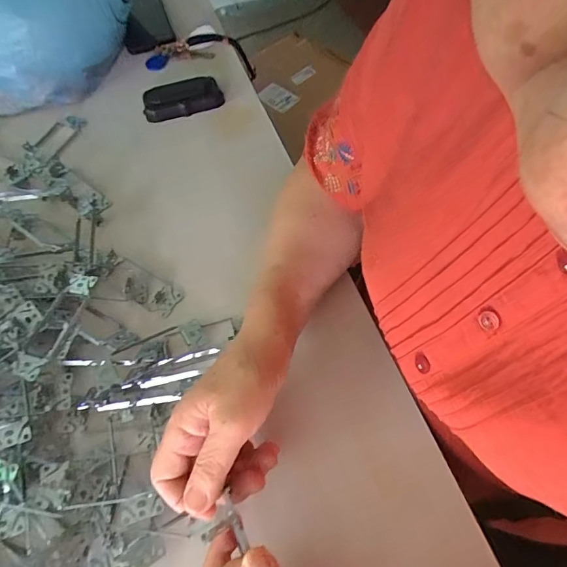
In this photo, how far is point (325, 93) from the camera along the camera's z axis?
1.184m

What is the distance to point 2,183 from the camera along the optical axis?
1.644ft

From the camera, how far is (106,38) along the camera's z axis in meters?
0.653

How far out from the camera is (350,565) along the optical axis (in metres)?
0.314

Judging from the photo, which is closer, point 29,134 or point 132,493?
point 132,493

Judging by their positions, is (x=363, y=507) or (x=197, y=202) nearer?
(x=363, y=507)

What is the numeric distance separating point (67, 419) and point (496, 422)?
1.154 feet

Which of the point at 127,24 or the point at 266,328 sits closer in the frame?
the point at 266,328

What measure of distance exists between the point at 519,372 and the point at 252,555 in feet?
0.649

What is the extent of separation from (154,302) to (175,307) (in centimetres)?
2.2

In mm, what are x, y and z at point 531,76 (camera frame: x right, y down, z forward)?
(121, -101, 198)

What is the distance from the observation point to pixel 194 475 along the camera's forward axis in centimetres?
27.8

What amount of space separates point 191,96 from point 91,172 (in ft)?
0.555

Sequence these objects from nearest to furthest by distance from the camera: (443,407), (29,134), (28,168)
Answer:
(443,407), (28,168), (29,134)

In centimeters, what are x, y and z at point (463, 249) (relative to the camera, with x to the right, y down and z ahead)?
(11.0, -2.1, 24.8)

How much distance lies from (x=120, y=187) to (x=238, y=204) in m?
0.193

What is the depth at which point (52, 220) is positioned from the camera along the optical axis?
1.615 feet

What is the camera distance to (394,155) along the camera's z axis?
0.289 metres

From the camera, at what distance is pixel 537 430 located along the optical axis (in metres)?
0.228

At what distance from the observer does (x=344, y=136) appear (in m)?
0.345

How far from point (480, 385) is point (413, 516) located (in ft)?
0.475

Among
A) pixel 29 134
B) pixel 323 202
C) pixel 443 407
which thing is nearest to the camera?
pixel 443 407

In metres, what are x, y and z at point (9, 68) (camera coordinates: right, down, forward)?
(-0.354, -0.278, 0.525)
